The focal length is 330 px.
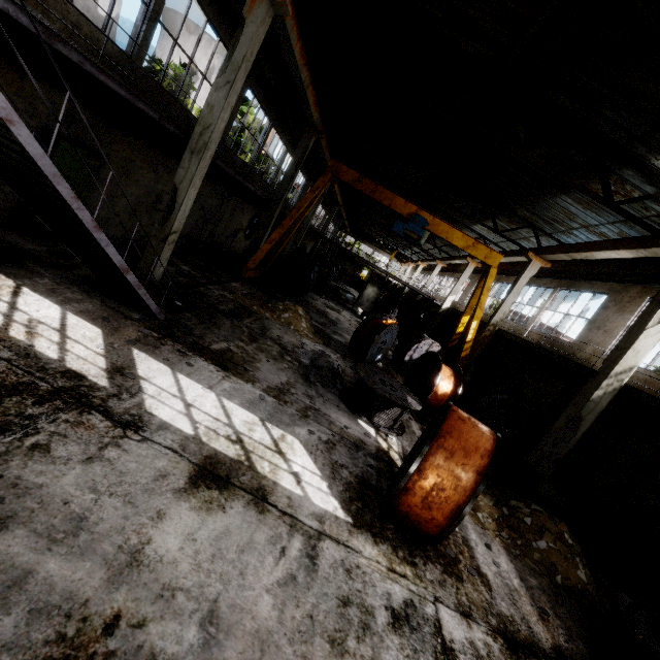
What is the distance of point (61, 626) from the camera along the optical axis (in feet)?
7.84

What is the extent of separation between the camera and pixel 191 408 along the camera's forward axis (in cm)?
532

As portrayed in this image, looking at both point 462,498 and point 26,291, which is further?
point 26,291

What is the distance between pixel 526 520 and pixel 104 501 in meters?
7.78

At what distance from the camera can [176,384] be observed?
5.72 meters

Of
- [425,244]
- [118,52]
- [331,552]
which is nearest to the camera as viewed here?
[331,552]

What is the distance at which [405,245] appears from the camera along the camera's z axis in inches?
2023

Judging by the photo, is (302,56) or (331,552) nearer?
(331,552)

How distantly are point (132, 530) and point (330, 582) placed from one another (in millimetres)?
2239

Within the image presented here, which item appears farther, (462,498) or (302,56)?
(302,56)

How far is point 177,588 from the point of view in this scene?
9.77 ft

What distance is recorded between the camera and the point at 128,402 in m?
4.73

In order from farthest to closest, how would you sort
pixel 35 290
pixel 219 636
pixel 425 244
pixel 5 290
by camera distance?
pixel 425 244
pixel 35 290
pixel 5 290
pixel 219 636

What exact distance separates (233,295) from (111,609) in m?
10.7

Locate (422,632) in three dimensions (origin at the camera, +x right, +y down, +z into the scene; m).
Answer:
(1.07, 3.52, 3.84)

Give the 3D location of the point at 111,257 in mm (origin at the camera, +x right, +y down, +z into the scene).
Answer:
(-3349, -1116, 5066)

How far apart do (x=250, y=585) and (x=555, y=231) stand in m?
19.5

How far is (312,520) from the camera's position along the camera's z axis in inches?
178

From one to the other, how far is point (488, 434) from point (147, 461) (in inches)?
187

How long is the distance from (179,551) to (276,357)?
611cm

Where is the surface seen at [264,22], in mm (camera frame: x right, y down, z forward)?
(-1575, -7404, 7938)

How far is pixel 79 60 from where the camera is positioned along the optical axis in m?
5.25

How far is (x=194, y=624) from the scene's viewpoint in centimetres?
280
